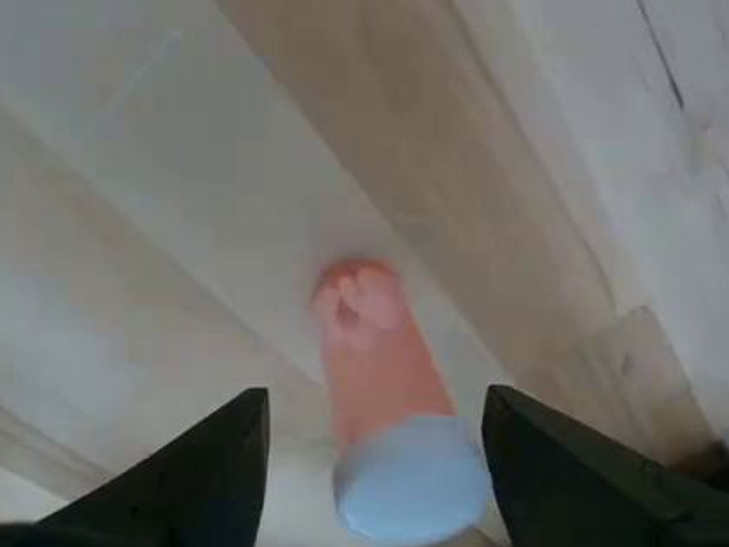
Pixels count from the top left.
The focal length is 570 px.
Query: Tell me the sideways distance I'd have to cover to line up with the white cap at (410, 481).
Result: 0.3 cm to the right.
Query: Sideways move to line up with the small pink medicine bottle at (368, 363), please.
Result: 0.2 cm to the left.
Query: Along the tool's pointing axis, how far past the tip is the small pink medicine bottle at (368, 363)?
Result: 0.7 cm.
